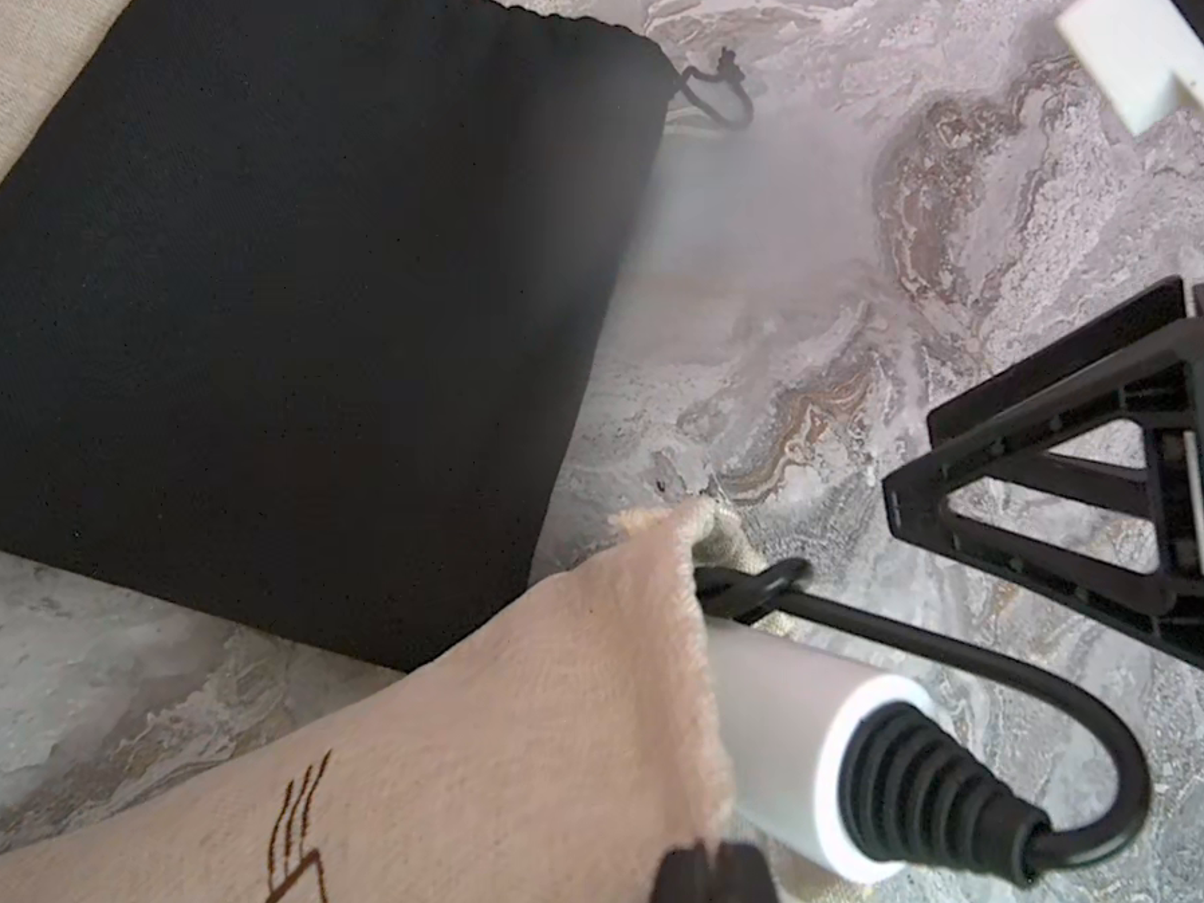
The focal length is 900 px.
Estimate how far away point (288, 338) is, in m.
0.301
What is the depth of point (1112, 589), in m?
0.194
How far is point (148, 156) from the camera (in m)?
0.312
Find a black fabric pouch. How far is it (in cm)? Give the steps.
Location: (229, 376)
Opposite edges: (4, 180), (589, 364)
Apparent span = sqrt((589 - 4)^2 + (364 - 180)^2) = 613 px
Physical span: about 20.1 cm
Depth = focal length * physical span / apparent span = 900 * 20.1 / 613 = 29.5 cm
